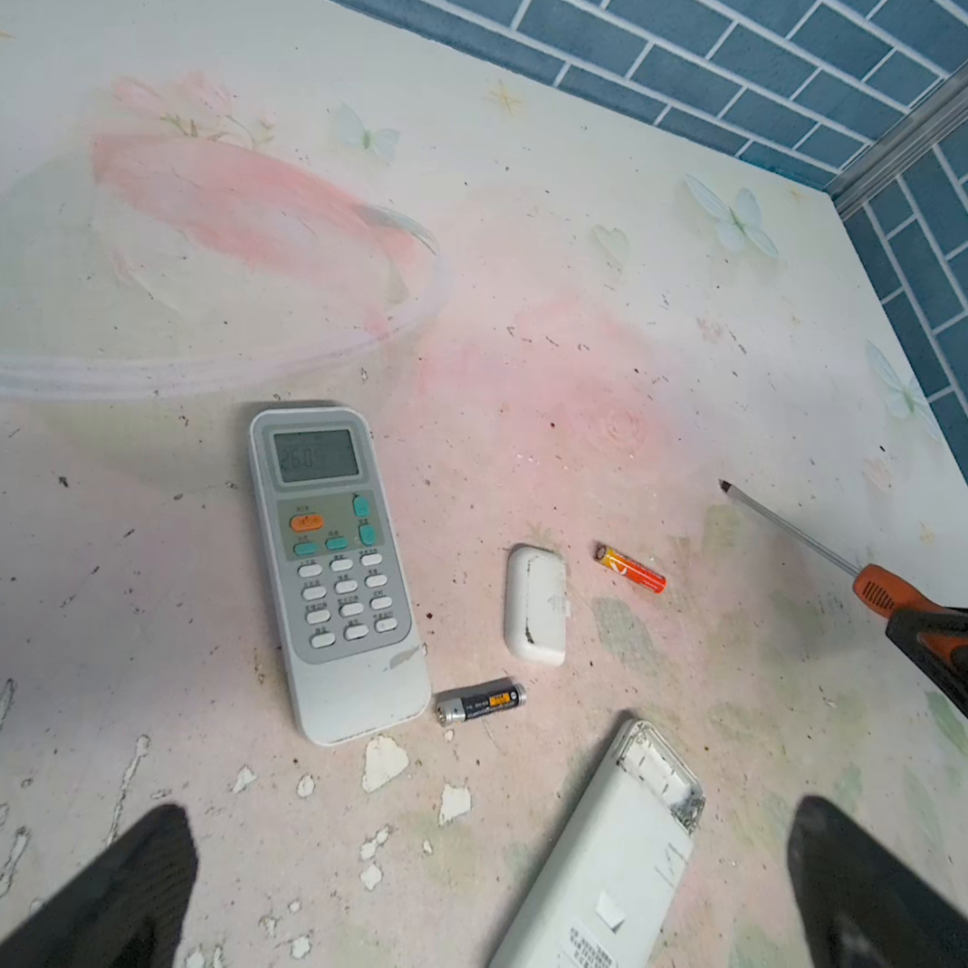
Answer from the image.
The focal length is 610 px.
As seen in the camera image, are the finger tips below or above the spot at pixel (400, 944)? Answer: Above.
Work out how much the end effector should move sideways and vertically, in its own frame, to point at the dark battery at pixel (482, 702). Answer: Right by 0.1 inches / down by 4.8 inches.
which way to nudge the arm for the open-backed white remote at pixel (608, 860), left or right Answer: Right.
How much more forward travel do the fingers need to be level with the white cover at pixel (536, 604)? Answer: Approx. 7.3 inches.
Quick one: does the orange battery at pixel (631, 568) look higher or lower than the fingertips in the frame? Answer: Higher.
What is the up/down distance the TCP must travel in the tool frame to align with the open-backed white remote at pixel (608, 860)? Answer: Down by 6.8 inches.
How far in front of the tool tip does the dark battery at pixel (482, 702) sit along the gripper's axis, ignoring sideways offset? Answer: Approx. 5.6 inches.
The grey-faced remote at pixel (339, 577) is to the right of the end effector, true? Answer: No.
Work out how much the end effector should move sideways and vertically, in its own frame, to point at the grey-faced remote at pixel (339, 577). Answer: Left by 2.3 inches / down by 2.5 inches.
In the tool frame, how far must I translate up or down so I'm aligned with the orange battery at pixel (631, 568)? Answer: Down by 4.4 inches.
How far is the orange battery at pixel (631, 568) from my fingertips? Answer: Approx. 10.4 inches.
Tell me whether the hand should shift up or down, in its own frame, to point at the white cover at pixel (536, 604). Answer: Down.
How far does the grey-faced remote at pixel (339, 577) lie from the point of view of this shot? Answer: Approx. 10.2 inches.
